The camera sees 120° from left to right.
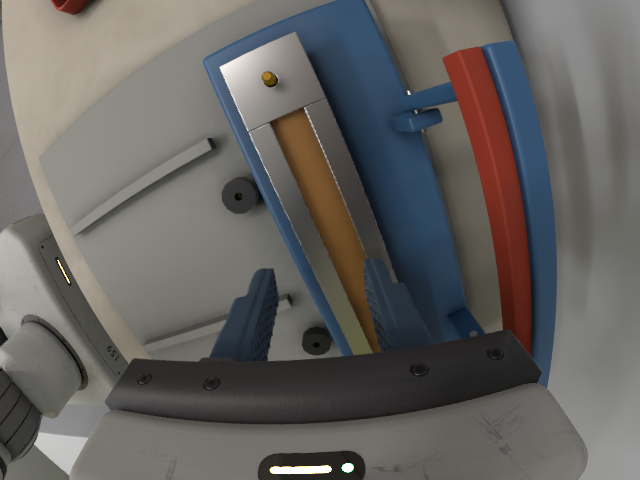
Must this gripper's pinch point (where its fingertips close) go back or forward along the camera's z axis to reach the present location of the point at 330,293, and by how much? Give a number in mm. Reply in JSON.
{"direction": "forward", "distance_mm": 28}

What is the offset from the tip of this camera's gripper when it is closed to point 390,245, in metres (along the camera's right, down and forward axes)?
(0.047, -0.018, 0.040)

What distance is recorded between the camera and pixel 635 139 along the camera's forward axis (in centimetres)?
11.7

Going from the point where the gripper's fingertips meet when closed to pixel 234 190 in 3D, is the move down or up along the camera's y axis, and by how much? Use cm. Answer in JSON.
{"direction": "up", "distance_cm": 5.9}

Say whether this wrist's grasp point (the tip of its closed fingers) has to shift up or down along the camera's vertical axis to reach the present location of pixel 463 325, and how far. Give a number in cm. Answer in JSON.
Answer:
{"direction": "down", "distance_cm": 4.2}

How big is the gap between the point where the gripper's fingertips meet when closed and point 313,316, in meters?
0.131

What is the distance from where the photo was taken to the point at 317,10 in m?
0.149

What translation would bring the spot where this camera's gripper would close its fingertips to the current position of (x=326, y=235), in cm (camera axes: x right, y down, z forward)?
(0.4, -2.4, 1.9)

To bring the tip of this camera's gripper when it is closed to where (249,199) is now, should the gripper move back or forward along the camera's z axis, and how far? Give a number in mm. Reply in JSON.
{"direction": "forward", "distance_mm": 65}

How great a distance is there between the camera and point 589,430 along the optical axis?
0.664ft

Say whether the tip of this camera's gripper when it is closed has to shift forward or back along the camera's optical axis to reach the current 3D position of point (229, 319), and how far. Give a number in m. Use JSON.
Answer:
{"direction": "back", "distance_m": 0.047}

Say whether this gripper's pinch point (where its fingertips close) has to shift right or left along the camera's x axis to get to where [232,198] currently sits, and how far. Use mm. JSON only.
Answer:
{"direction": "left", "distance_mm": 67}

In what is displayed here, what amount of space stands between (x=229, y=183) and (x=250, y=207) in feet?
0.081

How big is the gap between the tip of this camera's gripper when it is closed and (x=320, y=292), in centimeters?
5.5

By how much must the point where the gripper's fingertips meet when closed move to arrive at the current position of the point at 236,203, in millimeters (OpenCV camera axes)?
(-64, -49, 66)

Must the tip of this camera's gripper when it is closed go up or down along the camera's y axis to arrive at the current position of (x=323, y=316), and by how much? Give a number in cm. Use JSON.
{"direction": "down", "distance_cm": 3.6}

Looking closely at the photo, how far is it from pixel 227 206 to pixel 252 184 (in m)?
0.026

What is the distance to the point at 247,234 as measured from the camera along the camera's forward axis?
0.254 metres

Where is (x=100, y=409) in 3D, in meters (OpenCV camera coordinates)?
(-0.682, 0.527, 0.675)

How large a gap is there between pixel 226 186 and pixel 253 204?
0.025m
